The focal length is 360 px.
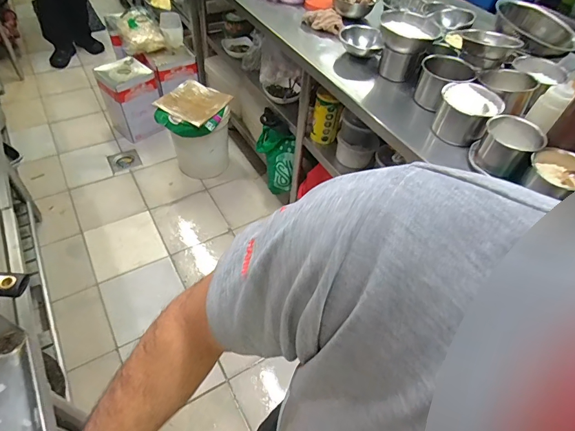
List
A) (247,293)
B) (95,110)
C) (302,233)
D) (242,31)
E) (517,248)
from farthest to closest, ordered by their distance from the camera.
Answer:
1. (95,110)
2. (242,31)
3. (247,293)
4. (302,233)
5. (517,248)

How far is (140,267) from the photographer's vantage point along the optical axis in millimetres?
1551

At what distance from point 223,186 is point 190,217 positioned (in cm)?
22.6

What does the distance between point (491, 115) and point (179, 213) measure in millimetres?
1412

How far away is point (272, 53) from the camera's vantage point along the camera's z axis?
5.351 ft

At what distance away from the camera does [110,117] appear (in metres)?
2.14

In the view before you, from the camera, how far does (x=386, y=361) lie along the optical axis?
173 mm

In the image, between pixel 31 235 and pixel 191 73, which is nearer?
pixel 31 235

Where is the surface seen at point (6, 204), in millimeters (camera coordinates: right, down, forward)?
(-785, -30, 1016)

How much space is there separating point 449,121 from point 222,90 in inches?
53.34

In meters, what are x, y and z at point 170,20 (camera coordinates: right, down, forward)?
(-0.636, -1.063, 1.981)

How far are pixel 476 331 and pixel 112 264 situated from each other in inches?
64.10

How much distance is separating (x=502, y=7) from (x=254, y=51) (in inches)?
37.05

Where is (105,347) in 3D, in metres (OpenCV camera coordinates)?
(-0.665, 0.483, 1.328)

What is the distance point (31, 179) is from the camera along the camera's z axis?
5.588 feet

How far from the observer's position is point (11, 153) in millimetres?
1577

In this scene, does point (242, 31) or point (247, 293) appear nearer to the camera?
point (247, 293)

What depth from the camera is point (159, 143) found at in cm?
201.8

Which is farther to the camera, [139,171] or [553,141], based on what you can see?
[139,171]

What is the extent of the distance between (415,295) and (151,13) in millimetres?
2321

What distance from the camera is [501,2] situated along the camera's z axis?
3.600 ft

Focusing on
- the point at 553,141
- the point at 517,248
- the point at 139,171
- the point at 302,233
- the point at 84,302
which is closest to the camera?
the point at 517,248

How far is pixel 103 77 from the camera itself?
1.85 metres
